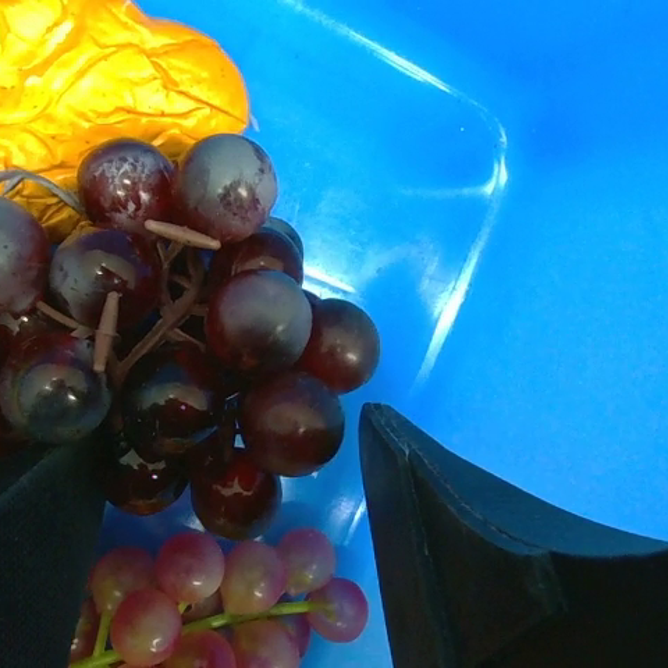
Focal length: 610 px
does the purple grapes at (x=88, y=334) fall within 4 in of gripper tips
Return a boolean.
true
